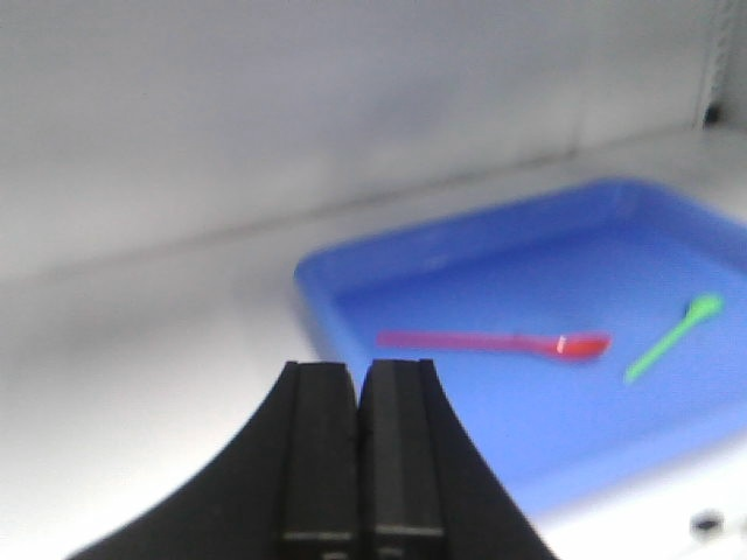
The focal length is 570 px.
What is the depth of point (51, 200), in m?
0.49
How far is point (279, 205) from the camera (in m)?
0.57
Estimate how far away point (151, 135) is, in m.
0.50
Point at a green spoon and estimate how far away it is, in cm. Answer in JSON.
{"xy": [706, 306], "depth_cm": 38.5}
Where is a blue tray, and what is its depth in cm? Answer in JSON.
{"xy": [611, 256], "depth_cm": 46.0}
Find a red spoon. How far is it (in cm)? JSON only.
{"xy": [581, 344], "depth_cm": 35.6}
